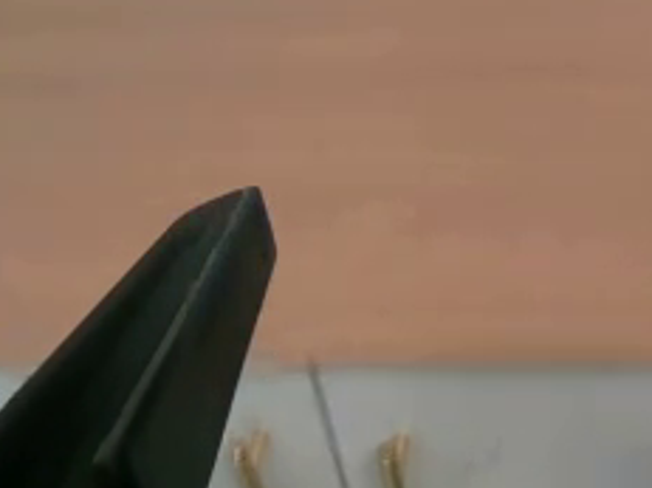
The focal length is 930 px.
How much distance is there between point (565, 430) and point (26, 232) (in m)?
0.320

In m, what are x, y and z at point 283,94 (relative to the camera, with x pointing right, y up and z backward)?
(-0.026, 0.101, -0.649)

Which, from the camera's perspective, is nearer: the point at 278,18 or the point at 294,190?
the point at 294,190

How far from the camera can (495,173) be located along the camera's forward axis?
21.25 inches

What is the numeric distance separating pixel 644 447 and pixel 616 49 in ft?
0.974

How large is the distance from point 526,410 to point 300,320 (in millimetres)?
126

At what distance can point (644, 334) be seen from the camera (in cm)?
41.9

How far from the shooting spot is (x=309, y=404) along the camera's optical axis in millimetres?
501

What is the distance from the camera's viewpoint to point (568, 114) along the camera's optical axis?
578 mm

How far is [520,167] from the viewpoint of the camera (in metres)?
0.541

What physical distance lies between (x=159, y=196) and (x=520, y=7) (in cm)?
32.0

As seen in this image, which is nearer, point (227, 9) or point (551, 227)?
point (551, 227)

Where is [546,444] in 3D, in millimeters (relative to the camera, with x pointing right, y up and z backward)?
(119, -110, -495)

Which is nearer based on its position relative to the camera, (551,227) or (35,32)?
(551,227)

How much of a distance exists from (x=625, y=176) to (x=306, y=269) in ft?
0.621

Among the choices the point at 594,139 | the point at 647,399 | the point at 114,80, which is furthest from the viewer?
the point at 114,80

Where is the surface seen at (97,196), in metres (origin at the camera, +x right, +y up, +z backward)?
(-0.129, 0.028, -0.586)

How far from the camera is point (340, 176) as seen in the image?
1.843 ft

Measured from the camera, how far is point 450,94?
0.618 m

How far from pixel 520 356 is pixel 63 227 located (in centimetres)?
27.7

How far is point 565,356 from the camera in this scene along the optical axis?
42.3 centimetres

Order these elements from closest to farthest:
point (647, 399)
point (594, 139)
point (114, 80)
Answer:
point (647, 399) < point (594, 139) < point (114, 80)

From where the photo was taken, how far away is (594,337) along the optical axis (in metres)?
0.424
